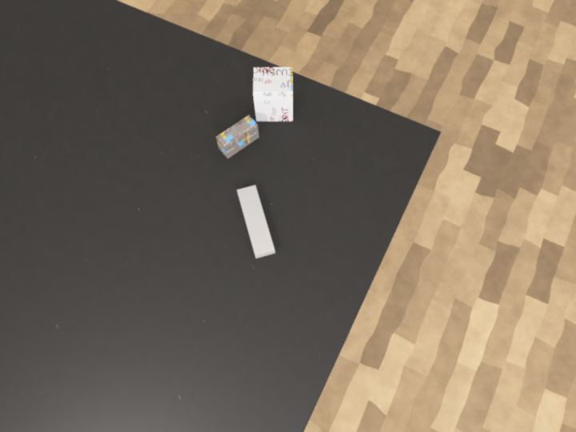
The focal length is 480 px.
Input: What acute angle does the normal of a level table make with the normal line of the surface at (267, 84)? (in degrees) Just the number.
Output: 0
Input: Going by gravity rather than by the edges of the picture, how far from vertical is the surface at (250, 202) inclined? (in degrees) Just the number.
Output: 90
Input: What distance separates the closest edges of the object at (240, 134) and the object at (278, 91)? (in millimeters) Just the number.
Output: 19
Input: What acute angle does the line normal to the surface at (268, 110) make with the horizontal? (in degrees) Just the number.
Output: 0
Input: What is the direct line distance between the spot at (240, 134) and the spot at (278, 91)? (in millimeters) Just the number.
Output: 101
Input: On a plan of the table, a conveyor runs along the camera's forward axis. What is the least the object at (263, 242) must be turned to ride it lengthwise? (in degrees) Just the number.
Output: 15
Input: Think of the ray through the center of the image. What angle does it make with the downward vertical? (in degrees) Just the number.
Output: 23
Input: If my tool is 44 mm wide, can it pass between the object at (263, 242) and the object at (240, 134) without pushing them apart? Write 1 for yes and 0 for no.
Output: 1
